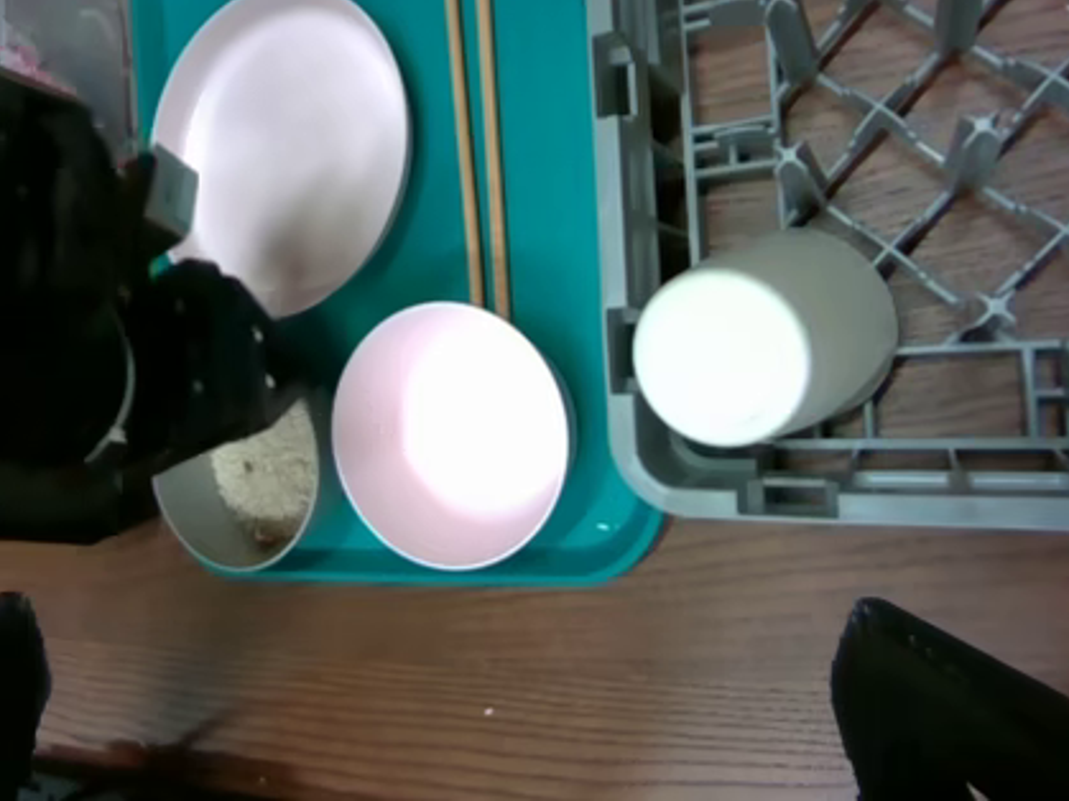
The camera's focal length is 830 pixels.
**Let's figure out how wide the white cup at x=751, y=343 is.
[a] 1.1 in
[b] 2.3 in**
b

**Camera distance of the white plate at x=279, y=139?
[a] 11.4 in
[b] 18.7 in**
b

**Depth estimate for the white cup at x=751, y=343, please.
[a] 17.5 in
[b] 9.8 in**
b

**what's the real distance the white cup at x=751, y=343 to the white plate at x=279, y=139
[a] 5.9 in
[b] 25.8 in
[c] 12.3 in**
c

